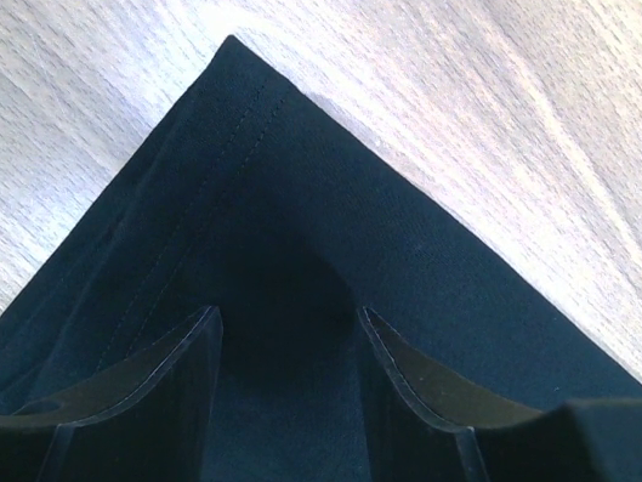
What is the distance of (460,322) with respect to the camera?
0.548ft

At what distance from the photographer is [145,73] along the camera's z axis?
14.2cm

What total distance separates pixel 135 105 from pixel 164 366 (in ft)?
0.28

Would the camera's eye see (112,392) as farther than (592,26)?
No

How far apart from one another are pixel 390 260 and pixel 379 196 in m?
0.02

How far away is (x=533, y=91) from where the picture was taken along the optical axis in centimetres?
15.8

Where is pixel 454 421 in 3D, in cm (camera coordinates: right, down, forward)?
(1.8, 2.5, 6.4)

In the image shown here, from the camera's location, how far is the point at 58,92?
0.459ft

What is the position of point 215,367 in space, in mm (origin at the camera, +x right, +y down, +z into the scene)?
(-31, 38, 139)

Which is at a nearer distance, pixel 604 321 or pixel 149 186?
pixel 149 186

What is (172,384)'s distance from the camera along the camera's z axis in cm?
9.6

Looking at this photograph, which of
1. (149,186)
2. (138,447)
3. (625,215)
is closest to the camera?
(138,447)

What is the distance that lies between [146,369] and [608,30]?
0.562 ft

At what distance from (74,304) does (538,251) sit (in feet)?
0.52

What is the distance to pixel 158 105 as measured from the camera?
0.473 ft

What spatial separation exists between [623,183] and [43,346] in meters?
0.20

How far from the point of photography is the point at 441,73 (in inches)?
6.03

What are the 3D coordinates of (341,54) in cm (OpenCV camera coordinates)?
(0.6, -5.7, 14.9)

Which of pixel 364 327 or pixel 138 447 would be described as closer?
pixel 138 447

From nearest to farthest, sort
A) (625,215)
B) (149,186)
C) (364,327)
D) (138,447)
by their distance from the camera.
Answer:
(138,447) → (364,327) → (149,186) → (625,215)

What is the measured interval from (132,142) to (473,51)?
0.363 feet

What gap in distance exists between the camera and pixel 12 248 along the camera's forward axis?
0.477ft

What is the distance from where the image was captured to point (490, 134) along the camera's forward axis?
15.8 cm
